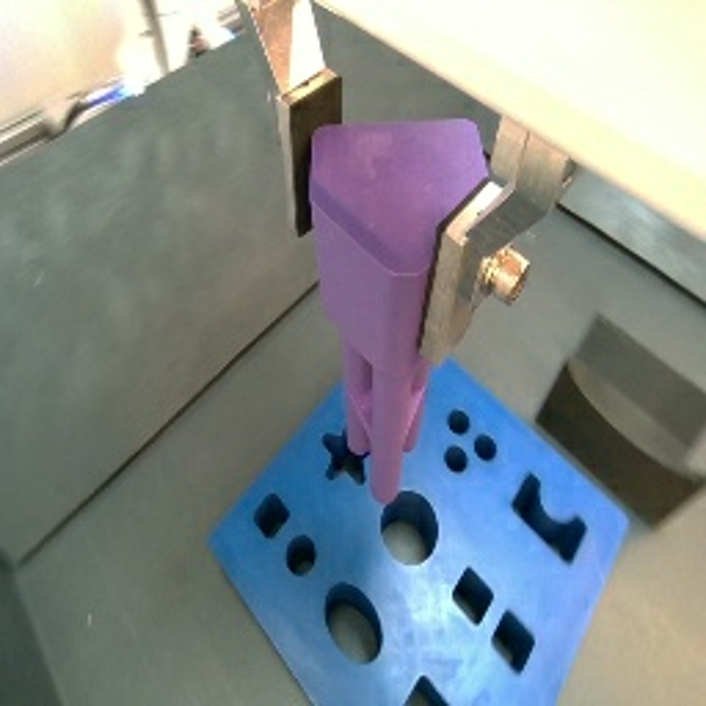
What is the distance between the camera and the blue block located at (456, 541)? Report lengths in mm.
Answer:
315 mm.
The surface at (180, 255) — depth? Report lengths in mm.
Answer:
435 mm.
How far away from the viewer does the surface at (668, 508) sit? Report lengths in mm.
Answer:
346 mm.
How distant is the surface at (588, 368) from the blue block located at (456, 541)? Report lengths in mm.
Answer:
225 mm.
